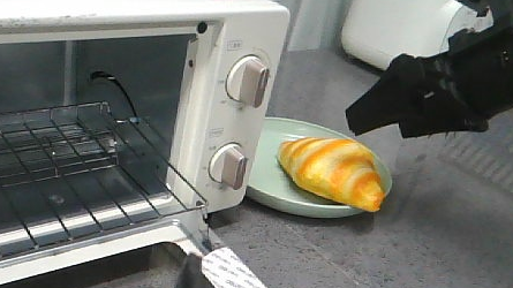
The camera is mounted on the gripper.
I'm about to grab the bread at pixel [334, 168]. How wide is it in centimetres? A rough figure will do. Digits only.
6

